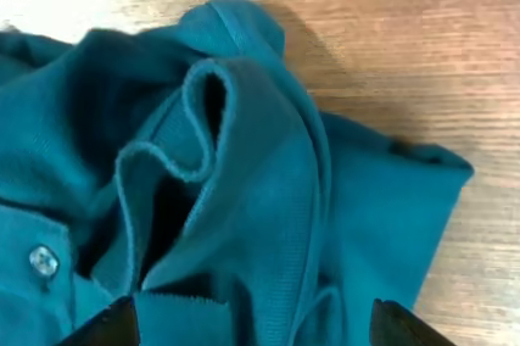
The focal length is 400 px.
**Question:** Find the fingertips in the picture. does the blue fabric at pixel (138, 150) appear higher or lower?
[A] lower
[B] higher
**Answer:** B

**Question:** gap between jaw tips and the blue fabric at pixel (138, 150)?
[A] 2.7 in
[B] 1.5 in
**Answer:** A

